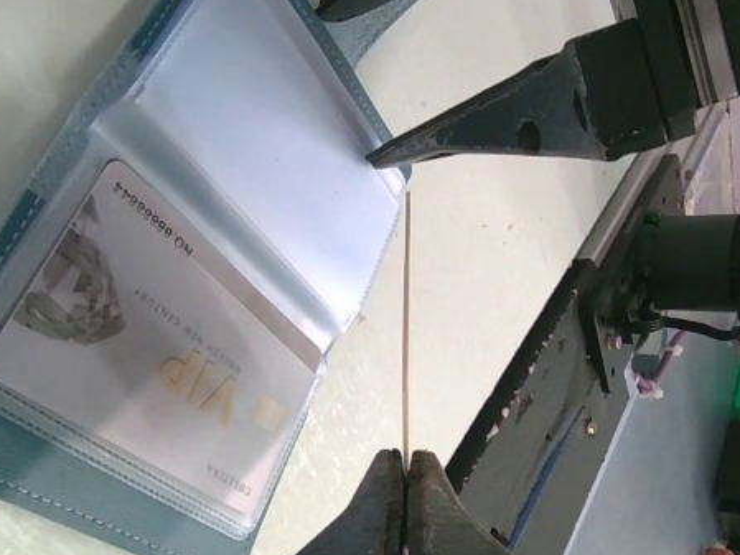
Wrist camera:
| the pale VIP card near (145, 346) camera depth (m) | 0.167 |
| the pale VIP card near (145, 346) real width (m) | 0.054 |
